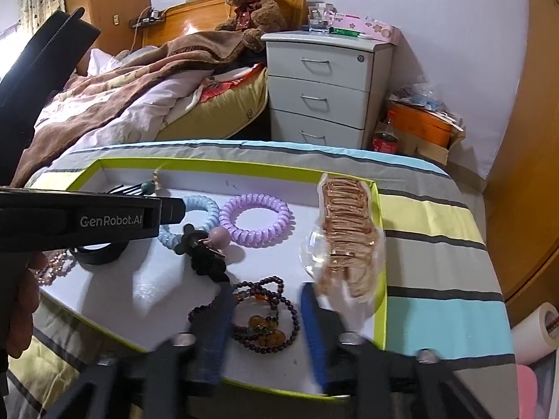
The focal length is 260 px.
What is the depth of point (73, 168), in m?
0.293
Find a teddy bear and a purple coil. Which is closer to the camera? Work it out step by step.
Teddy bear: pixel (256, 16), depth ≈ 76.7 cm
Purple coil: pixel (251, 238), depth ≈ 17.9 cm
Comparison: 17.9 < 76.7
Closer to the camera: purple coil
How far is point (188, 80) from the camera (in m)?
0.720
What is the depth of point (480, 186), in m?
0.951
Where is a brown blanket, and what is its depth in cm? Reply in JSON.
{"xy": [209, 50], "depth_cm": 82.4}
